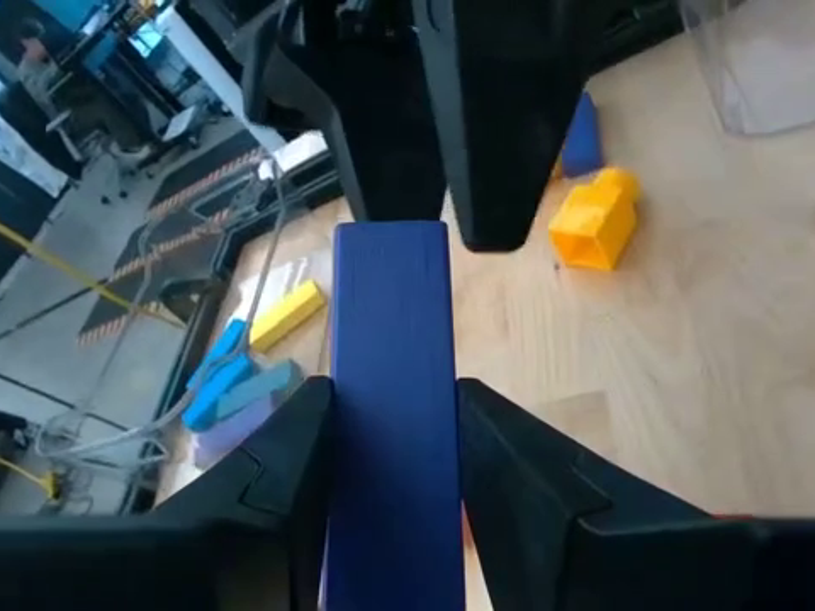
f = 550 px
If the long blue block at pixel (396,569) and the yellow block at pixel (304,299) swapped places, would the long blue block at pixel (396,569) look bigger to the camera afterward?
no
If the picture were flipped upside down, would the yellow block at pixel (304,299) be below the long blue block at pixel (396,569)?
yes
Would the yellow block at pixel (304,299) lead if the long blue block at pixel (396,569) and the yellow block at pixel (304,299) got reeled in toward the camera together?
no
Scanning this photo from top to bottom, which do you reach first, the yellow block at pixel (304,299) or the long blue block at pixel (396,569)?
the yellow block
